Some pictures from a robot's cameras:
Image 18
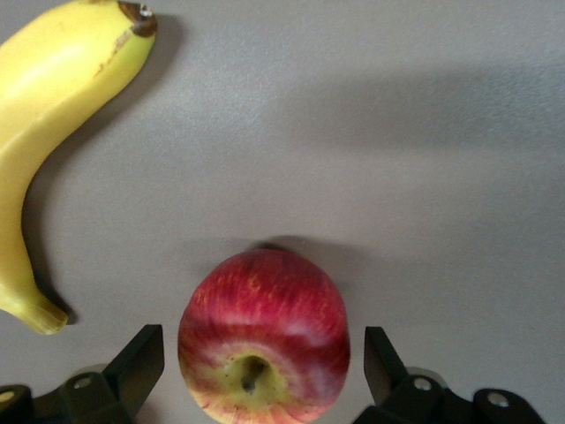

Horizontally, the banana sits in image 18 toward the left.
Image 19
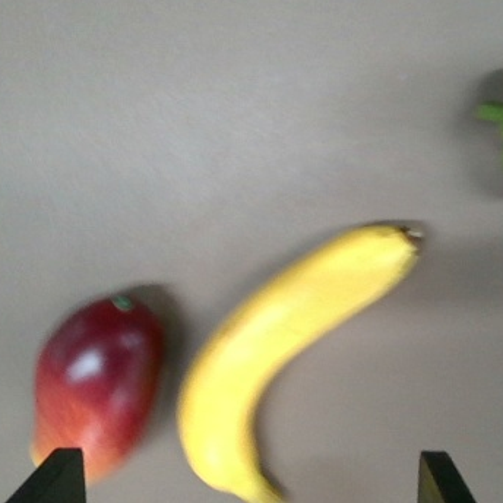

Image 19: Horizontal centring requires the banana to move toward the left.
